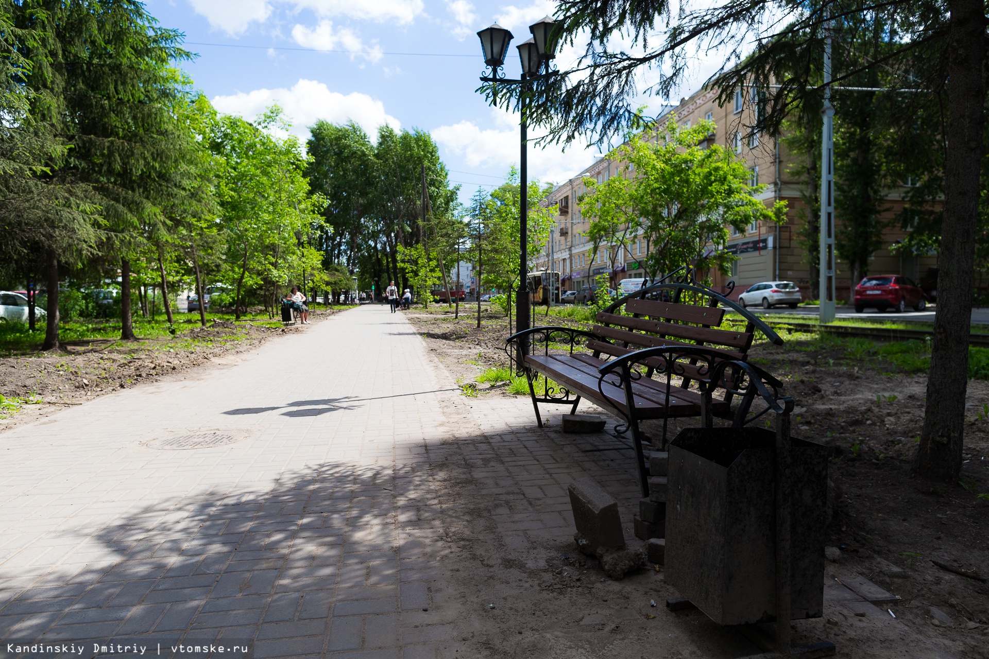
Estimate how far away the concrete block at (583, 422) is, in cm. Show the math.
Endpoints: (562, 423), (605, 423)
Real span: about 39.9 cm
Span in pixels = 605 - 562 = 43 px
Focal length: about 620 px
Depth = focal length * real span / span in pixels = 620 * 39.9 / 43 = 575.3 cm
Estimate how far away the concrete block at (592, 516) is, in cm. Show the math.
Endpoints: (581, 478), (595, 554)
Real span: about 37.7 cm
Span in pixels = sqrt((595 - 581)^2 + (554 - 478)^2) = 77 px
Depth = focal length * real span / span in pixels = 620 * 37.7 / 77 = 303.6 cm
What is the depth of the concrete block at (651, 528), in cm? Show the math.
Endpoints: (634, 527), (665, 527)
Real span: about 16.0 cm
Span in pixels = 665 - 634 = 31 px
Depth = focal length * real span / span in pixels = 620 * 16.0 / 31 = 320.0 cm
